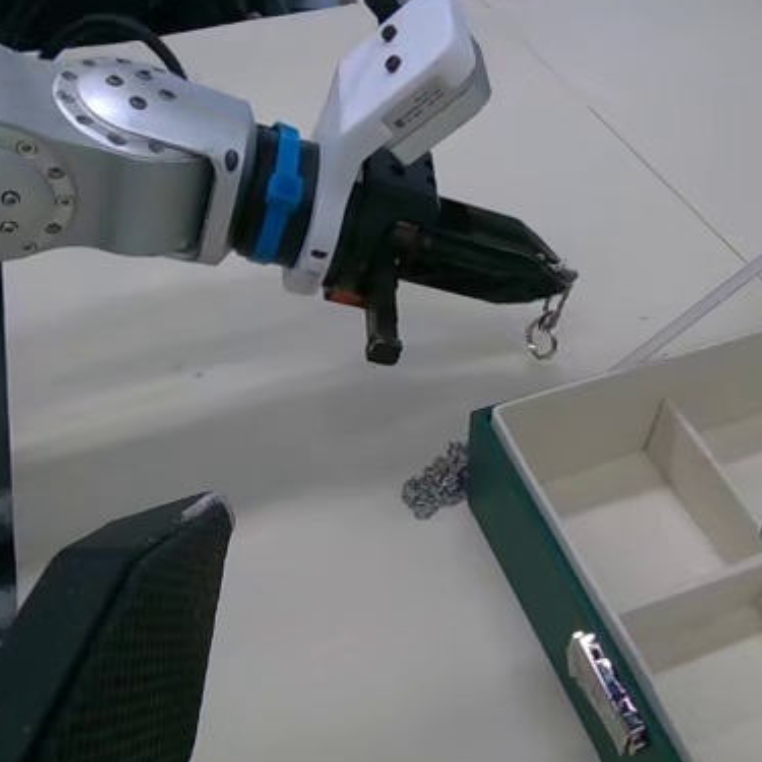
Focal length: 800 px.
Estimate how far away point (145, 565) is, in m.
0.072
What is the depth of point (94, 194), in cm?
26.1
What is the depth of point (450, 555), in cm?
32.1
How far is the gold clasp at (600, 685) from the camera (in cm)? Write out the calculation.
True size ≈ 3.6 cm
Opposite edges: (573, 637), (638, 753)
Size in pixels = √((638 − 573)² + (753 − 637)²) = 133 px
Distance from the camera = focal length × true size ÷ size in pixels = 800 × 3.6 ÷ 133 = 21.7 cm
